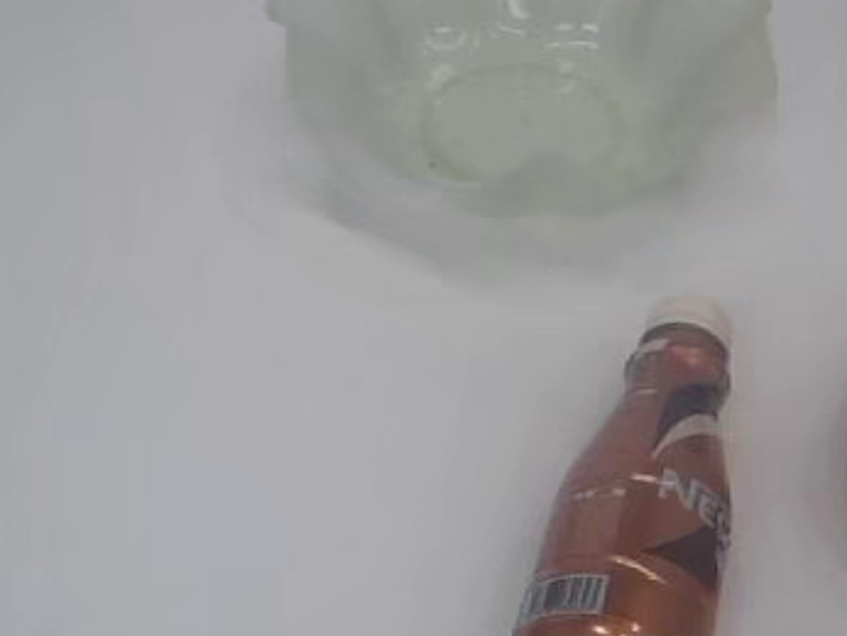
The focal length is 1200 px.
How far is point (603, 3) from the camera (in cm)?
58.5
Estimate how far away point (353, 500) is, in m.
0.427
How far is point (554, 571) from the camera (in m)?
0.352
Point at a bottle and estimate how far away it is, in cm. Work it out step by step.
Location: (630, 563)
Edge pixels: (554, 505), (728, 544)
Span in the image = sqrt((728 - 554)^2 + (544 - 505)^2) = 178 px
True span: about 5.4 cm
Distance = focal length * true span / span in the image = 1200 * 5.4 / 178 = 36.4 cm
